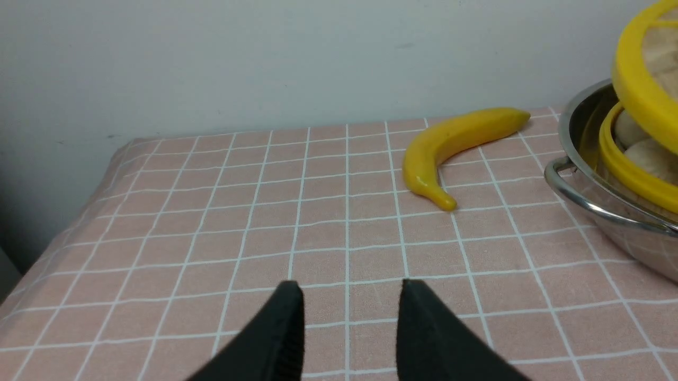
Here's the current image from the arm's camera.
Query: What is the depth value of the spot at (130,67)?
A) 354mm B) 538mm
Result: B
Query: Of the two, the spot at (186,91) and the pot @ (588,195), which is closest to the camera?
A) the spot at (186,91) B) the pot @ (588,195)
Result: B
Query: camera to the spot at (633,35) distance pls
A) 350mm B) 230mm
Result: A
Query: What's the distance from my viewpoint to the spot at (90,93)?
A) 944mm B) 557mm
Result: B
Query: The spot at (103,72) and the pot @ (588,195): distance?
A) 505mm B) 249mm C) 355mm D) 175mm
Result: A
